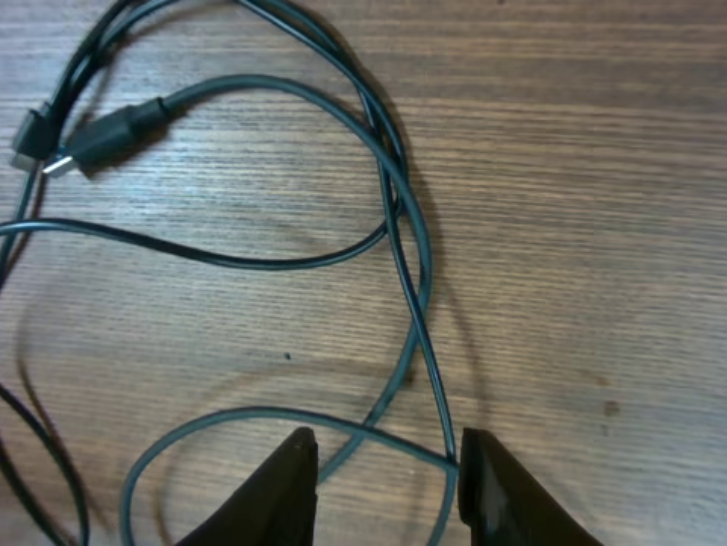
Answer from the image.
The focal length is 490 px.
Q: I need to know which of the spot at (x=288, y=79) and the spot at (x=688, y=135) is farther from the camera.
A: The spot at (x=288, y=79)
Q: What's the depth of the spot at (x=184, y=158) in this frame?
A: 18.4 cm
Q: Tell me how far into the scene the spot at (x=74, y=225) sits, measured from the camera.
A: 19.4 cm
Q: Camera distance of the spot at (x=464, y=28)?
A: 15.7 cm
